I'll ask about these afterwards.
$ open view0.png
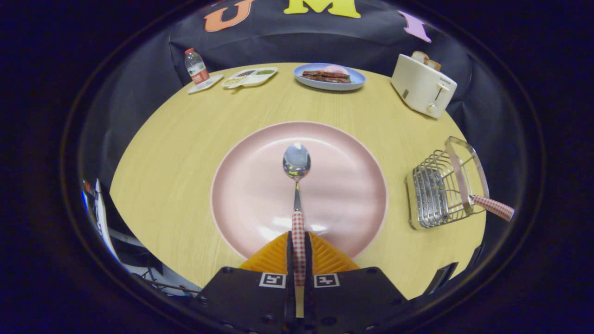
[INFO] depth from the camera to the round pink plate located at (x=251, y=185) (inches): 6.8
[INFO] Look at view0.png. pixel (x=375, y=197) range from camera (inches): 6.1
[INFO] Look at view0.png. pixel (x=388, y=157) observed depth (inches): 8.1
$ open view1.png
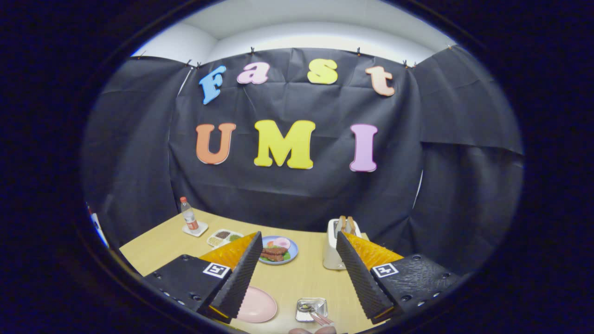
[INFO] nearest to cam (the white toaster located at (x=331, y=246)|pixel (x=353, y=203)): white toaster located at (x=331, y=246)
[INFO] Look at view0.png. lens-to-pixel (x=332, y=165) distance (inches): 7.4
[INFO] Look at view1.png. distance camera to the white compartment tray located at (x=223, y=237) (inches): 22.2
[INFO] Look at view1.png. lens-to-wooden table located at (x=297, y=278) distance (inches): 15.3
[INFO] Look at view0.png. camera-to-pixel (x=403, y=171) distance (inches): 7.5
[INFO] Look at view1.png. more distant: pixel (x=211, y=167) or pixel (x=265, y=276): pixel (x=211, y=167)
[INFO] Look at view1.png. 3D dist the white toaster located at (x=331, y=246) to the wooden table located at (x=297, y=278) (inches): 7.6
